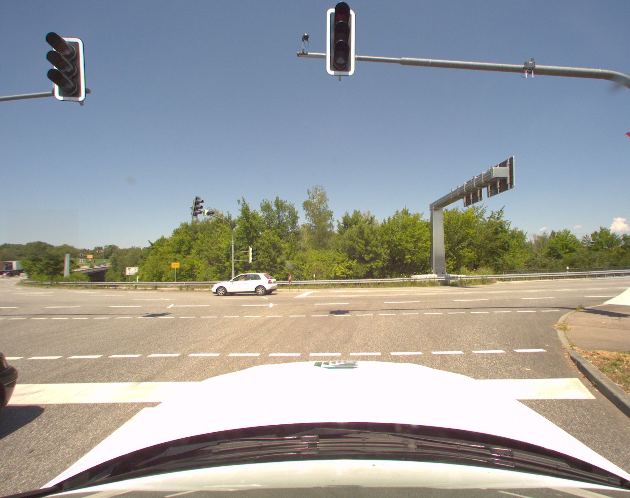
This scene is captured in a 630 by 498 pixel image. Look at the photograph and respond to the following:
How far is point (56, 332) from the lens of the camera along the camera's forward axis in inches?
277

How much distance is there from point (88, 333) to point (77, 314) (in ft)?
15.1

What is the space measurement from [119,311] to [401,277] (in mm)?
20125

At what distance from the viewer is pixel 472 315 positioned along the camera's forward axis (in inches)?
285

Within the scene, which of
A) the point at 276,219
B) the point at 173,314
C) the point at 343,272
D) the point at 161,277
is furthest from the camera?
the point at 161,277

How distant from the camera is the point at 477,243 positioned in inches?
1194

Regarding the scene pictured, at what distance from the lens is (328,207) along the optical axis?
3998cm

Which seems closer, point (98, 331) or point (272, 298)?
point (98, 331)

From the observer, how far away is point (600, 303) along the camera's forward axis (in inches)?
320

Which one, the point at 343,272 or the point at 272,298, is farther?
the point at 343,272

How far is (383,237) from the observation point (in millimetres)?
26756

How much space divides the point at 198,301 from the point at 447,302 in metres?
11.8

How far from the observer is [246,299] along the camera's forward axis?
14323 mm

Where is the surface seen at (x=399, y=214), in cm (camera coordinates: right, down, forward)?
(915, -369, 2843)

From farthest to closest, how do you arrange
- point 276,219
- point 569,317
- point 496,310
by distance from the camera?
point 276,219 > point 496,310 > point 569,317

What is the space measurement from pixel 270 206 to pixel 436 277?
23545 millimetres

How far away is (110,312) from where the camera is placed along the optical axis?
10.3m

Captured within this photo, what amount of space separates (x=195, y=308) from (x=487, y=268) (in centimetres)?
3113

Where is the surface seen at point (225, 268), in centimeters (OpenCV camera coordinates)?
(-1036, 228, 3220)

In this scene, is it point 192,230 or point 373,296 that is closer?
point 373,296

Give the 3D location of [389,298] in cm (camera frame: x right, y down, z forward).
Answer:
(356, 232, 1230)

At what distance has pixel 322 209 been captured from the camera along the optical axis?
4135 cm

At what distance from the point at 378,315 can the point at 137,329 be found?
630 cm
